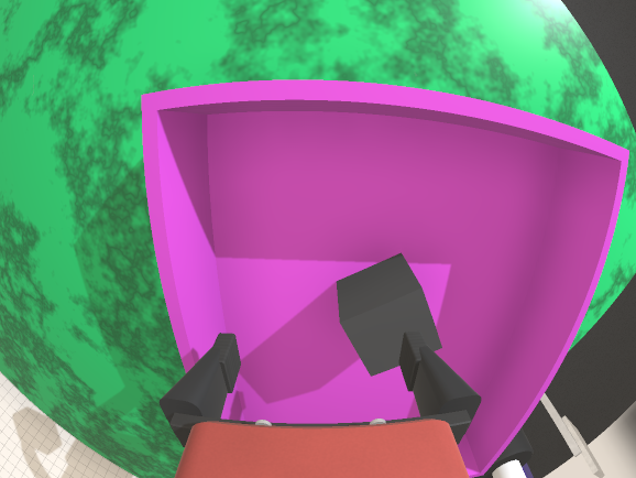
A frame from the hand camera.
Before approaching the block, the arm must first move 32 mm right and 8 mm up.
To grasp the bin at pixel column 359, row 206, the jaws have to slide right.
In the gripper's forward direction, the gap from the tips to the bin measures 62 mm.
